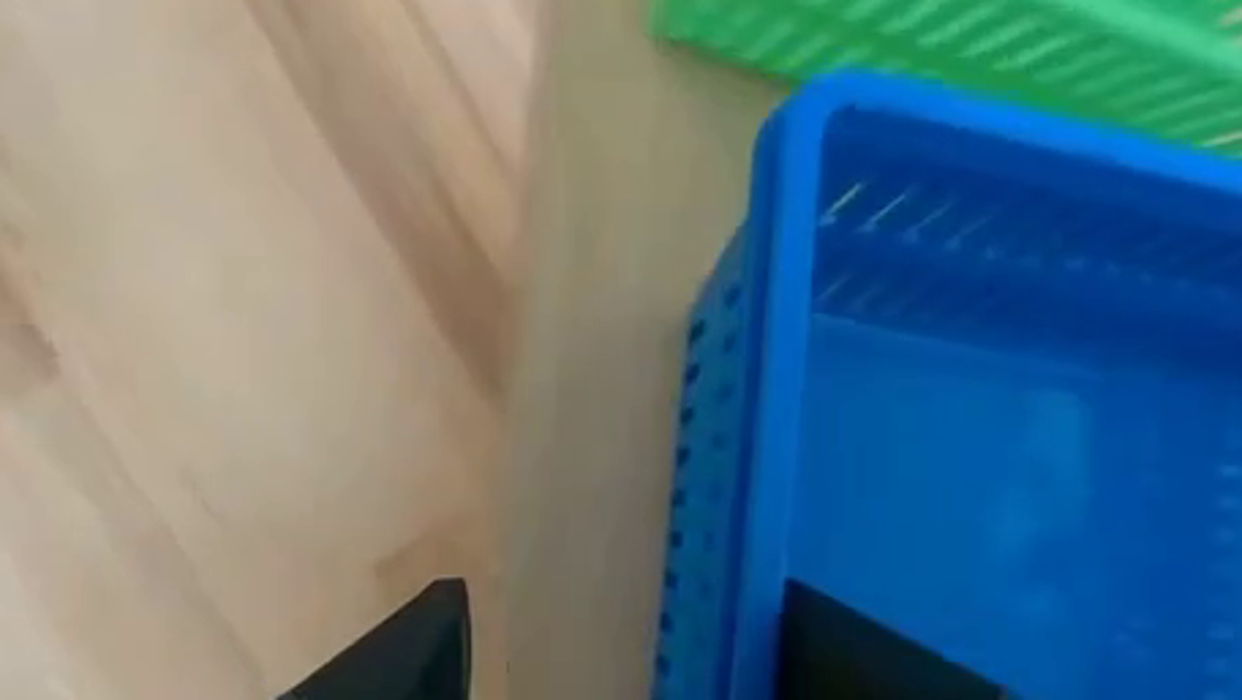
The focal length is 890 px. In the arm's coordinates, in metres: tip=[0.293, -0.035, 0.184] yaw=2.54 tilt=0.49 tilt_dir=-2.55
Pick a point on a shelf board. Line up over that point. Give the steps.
Shelf board: at (578, 513)
Where the gripper would land: (462, 567)
Error right in the picture ≈ 0.006 m
Error up in the picture ≈ 0.014 m
Picture right, in the arm's axes = (cos(yaw), sin(yaw)) = (cos(2.54), sin(2.54)) = (-0.824, 0.566)
Picture up, in the arm's axes = (-sin(yaw), cos(yaw)) = (-0.566, -0.824)
Move = error right * picture right + error up * picture up = 0.006 * (-0.824, 0.566) + 0.014 * (-0.566, -0.824) = (-0.013, -0.008) m
Goal = tip + move = (0.293, -0.035) + (-0.013, -0.008) = (0.280, -0.043) m
Length of the move = sqrt((-0.013)^2 + (-0.008)^2) = 0.015 m
Lined up already (within 0.02 m)? 0.015 < 0.02, so yes
